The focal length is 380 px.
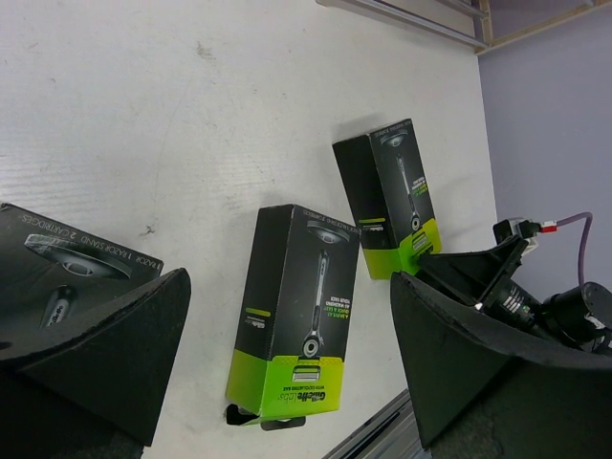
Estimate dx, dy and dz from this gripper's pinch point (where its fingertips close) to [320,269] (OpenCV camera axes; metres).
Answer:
(0.021, 0.016, 0.208)

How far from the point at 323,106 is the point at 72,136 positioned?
27.1 centimetres

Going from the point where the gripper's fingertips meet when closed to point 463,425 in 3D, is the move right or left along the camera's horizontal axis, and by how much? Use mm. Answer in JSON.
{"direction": "right", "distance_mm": 41}

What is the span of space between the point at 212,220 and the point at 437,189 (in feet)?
1.350

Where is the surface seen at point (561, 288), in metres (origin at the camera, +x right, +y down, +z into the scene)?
(0.534, 0.113, 0.770)

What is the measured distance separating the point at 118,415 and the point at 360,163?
0.379m

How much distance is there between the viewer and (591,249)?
71.8 centimetres

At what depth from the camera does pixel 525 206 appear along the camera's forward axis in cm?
78.6

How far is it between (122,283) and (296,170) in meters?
0.228

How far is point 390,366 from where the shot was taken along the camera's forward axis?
0.516 metres

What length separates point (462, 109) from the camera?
687 mm

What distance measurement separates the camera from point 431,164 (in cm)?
60.7

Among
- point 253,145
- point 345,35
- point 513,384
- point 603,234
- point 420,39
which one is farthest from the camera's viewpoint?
point 603,234

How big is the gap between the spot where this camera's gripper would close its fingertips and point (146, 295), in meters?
0.056

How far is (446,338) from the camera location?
3.69 inches

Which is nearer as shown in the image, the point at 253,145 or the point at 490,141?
the point at 253,145

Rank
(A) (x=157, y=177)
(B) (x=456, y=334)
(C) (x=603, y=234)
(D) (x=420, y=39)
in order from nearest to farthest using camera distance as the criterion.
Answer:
(B) (x=456, y=334) → (A) (x=157, y=177) → (D) (x=420, y=39) → (C) (x=603, y=234)

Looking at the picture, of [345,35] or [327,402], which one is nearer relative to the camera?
[327,402]

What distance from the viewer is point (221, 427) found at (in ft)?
1.123

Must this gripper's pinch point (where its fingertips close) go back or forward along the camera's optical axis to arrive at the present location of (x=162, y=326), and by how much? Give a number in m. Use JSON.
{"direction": "back", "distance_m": 0.028}

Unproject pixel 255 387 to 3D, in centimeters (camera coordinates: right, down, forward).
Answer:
(-4.1, 13.0, 31.6)

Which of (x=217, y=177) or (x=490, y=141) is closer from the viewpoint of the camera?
(x=217, y=177)

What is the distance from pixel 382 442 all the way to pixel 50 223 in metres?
0.474

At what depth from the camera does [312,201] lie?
0.427 m

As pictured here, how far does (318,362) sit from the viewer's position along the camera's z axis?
0.352 meters

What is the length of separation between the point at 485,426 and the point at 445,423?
2.2 centimetres

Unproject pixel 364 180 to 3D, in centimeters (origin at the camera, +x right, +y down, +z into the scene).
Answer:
(7.1, -6.2, 43.8)
